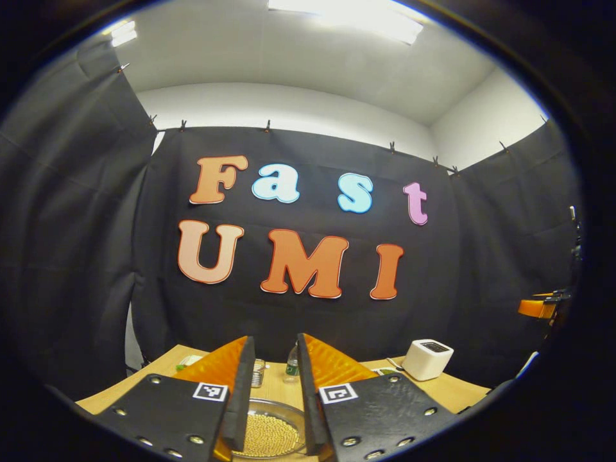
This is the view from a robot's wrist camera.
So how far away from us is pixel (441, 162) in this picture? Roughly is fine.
1.26 m
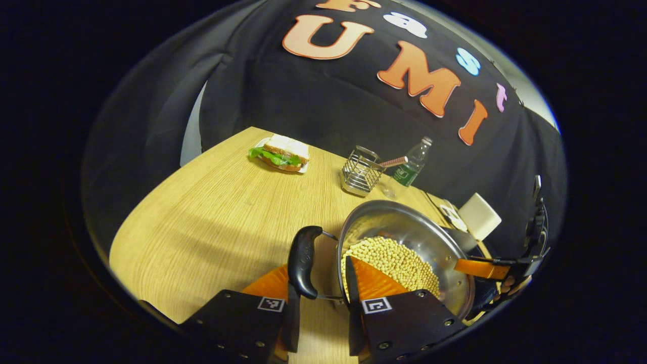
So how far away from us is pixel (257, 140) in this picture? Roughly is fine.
0.42 m
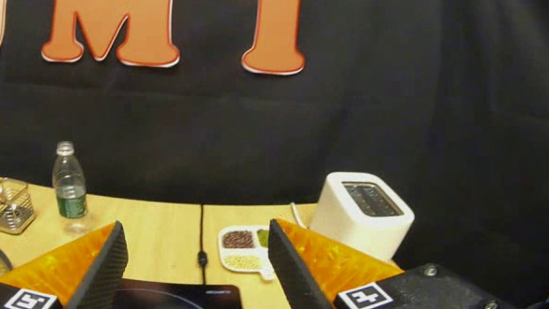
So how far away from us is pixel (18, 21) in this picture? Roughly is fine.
0.48 m
